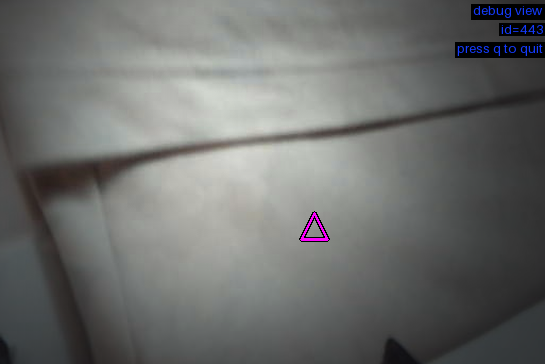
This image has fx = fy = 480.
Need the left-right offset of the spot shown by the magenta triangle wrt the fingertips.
For the spot shown by the magenta triangle: 3.4 cm right.
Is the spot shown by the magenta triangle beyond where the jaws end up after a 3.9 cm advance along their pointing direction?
yes
